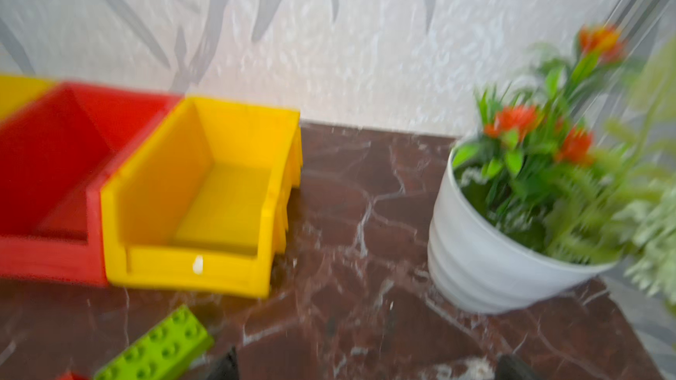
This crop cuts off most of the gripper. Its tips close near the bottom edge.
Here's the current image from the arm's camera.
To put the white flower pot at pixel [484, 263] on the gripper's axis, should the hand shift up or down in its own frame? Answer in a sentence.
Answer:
In the end effector's frame, pointing straight at the white flower pot at pixel [484, 263] requires the gripper to move down.
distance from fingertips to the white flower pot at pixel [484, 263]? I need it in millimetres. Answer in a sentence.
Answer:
Measured from the fingertips, the white flower pot at pixel [484, 263] is 122 millimetres away.
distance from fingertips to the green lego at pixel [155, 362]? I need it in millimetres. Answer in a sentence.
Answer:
Measured from the fingertips, the green lego at pixel [155, 362] is 180 millimetres away.
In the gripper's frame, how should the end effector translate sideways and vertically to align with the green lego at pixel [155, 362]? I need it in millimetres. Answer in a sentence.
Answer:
The sideways and vertical offset from the gripper's axis to the green lego at pixel [155, 362] is 149 millimetres to the left and 82 millimetres down.
